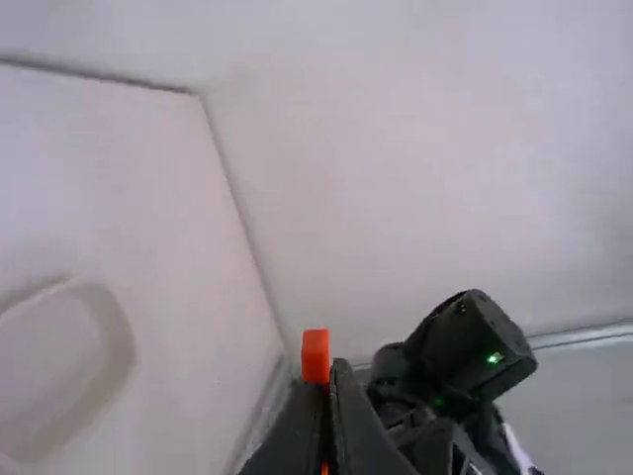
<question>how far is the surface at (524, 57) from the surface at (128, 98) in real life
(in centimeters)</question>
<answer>76.8 centimeters</answer>
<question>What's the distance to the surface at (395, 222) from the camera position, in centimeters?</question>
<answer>92.4 centimeters</answer>
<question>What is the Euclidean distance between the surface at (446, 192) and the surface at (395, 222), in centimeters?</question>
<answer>13.5 centimeters</answer>
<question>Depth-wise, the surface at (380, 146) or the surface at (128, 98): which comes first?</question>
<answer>The surface at (128, 98)</answer>
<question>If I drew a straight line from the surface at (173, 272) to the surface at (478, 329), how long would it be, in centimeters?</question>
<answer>54.4 centimeters</answer>
